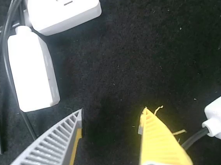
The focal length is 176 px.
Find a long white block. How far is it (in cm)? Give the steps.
Position in the image: (33, 73)
Edge pixels: (22, 26), (41, 108)
Size in pixels = sqrt((41 - 22)**2 + (108 - 26)**2) = 84 px
Physical size ~ 5.8 cm
Distance = focal length * physical size / size in pixels = 176 * 5.8 / 84 = 12.2 cm
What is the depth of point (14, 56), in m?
0.110
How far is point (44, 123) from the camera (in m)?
0.140
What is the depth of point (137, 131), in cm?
14.1
